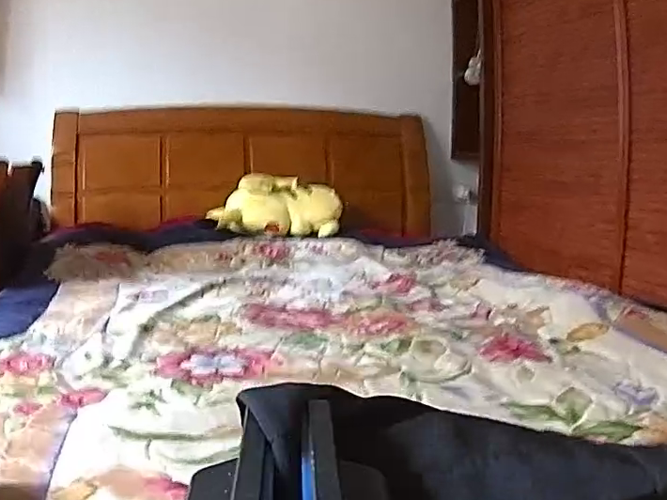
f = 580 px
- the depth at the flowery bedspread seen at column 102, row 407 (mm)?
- The camera is 708 mm from the flowery bedspread seen at column 102, row 407.
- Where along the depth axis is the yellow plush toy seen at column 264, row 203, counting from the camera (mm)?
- Estimated at 1860 mm.
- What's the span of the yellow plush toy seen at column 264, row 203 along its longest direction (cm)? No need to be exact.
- I'd say 38 cm.
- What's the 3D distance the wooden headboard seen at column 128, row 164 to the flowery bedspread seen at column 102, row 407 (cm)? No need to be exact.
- Around 140 cm.
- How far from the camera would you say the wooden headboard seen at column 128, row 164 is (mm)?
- Maybe 1949 mm.
